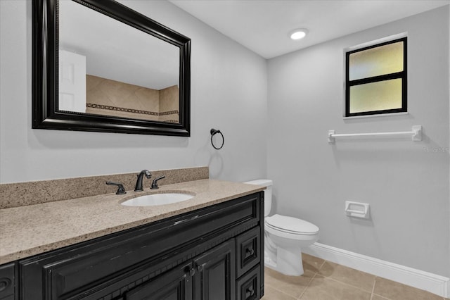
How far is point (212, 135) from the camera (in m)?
2.08
